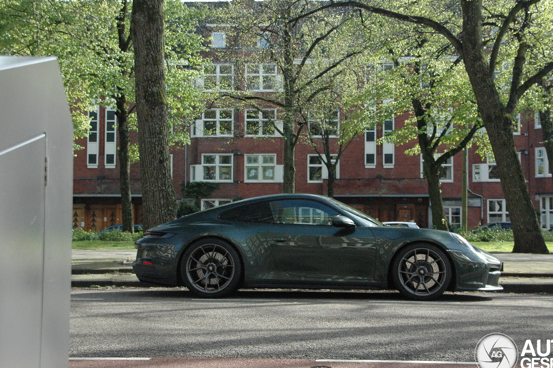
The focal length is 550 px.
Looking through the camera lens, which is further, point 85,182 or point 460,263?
point 85,182

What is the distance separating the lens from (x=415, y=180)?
40260 mm

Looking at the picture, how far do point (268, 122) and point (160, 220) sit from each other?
16.4 metres

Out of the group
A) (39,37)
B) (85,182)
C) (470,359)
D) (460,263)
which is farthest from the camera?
(85,182)

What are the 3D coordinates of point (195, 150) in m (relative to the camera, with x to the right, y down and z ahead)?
(-6.11, -2.55, 41.71)

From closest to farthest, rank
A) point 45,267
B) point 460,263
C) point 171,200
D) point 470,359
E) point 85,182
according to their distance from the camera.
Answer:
point 45,267 < point 470,359 < point 460,263 < point 171,200 < point 85,182

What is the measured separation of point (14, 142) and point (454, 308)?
595cm

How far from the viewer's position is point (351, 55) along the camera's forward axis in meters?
22.7

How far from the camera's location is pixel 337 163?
117ft

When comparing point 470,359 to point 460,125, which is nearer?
point 470,359

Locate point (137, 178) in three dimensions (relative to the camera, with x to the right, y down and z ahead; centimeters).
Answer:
(-1037, -45, 4122)

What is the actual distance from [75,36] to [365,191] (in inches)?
1092

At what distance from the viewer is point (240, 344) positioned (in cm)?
465

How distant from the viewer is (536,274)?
9746mm

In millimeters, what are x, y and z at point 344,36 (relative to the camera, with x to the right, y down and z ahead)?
(2329, -5026, 18661)

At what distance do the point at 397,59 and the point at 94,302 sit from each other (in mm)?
21449

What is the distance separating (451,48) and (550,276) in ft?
47.2

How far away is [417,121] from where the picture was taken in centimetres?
2522

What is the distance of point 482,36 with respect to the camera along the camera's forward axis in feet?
70.9

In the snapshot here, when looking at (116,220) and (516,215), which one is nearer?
(516,215)

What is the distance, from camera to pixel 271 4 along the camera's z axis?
1801cm

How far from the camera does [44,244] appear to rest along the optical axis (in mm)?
1568

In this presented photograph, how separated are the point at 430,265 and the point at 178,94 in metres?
21.2
